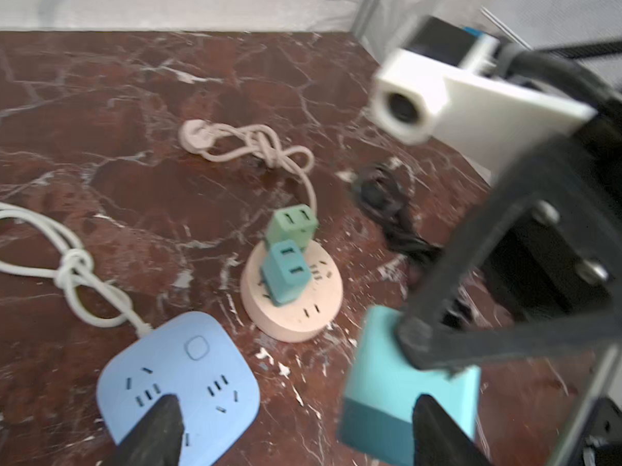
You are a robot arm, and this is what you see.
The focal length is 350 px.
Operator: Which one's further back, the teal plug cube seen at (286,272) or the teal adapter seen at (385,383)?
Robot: The teal plug cube, I'd say.
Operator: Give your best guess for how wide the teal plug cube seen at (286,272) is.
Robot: Just about 4.3 cm.
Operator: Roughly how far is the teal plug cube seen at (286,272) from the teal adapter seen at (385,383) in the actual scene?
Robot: Around 18.3 cm.
